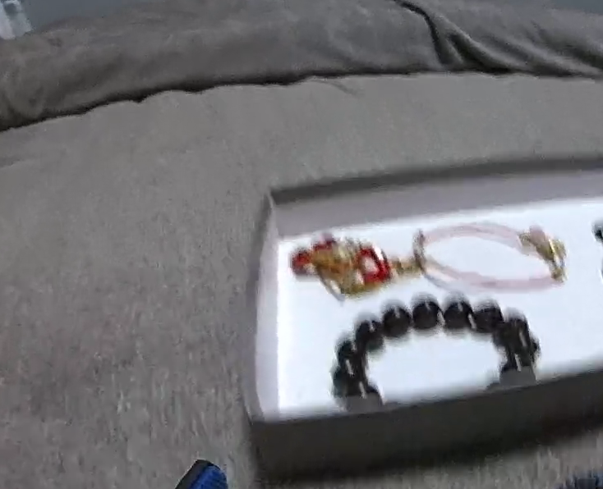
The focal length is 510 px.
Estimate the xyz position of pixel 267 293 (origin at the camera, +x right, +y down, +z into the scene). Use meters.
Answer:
(-0.017, 0.024, 0.251)

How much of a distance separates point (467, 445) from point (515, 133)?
392mm

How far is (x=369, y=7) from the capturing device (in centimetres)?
78.4

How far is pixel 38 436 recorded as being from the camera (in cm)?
20.2

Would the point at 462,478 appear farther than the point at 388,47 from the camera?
No

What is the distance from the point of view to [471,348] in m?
0.213

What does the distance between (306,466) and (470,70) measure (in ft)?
2.324

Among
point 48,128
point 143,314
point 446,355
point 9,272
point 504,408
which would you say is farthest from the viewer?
point 48,128

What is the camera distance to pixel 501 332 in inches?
8.20

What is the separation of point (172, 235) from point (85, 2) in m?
2.231

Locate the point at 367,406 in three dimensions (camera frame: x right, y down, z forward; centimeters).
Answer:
(2.0, 5.0, 15.1)

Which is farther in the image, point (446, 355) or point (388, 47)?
point (388, 47)

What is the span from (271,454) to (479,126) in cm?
43.0

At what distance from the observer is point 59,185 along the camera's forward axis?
1.611 ft

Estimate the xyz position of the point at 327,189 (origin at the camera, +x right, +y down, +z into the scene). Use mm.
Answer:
(16, -34, 318)

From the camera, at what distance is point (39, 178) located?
20.68 inches

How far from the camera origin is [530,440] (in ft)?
0.523

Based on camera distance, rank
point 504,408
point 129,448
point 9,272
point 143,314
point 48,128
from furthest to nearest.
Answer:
1. point 48,128
2. point 9,272
3. point 143,314
4. point 129,448
5. point 504,408

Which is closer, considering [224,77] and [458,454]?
[458,454]

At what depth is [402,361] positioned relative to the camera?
213 mm

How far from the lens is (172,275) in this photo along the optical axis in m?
0.305

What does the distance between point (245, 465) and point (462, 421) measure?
83 millimetres

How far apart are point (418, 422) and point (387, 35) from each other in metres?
0.703
